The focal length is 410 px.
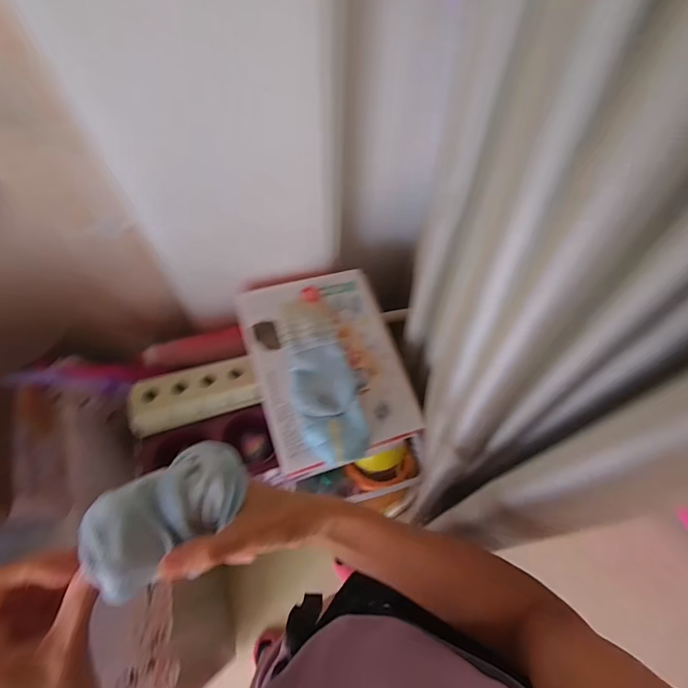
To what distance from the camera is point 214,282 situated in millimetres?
687

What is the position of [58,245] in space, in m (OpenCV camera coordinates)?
(-0.424, -0.146, 0.616)

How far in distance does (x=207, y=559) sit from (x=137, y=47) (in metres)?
0.555

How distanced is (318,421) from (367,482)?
0.246 meters

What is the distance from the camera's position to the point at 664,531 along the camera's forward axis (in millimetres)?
1434

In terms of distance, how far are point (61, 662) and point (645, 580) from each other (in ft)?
6.032

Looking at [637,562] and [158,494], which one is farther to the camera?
[637,562]

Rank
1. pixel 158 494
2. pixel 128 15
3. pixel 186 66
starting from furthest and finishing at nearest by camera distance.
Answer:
pixel 186 66
pixel 128 15
pixel 158 494

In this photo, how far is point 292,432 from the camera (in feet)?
1.964

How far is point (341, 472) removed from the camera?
0.746 meters

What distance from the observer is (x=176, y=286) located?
2.160 ft

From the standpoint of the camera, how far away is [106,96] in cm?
48.5

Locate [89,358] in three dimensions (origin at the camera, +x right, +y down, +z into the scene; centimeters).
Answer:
(-46.5, 2.6, 76.0)

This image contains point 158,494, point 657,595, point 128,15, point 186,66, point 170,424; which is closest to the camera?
point 158,494

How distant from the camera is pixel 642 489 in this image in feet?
0.851

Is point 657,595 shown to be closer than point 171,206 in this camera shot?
No

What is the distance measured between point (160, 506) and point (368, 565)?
17.1cm

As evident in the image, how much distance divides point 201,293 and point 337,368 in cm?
26.1

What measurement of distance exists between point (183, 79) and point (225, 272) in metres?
0.276

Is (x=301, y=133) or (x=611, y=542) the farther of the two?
(x=611, y=542)

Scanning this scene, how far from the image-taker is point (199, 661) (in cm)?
110.1

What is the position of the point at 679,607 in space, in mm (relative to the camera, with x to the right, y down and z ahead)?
(1145, 898, 1381)

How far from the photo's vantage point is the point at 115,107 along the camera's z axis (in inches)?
19.53
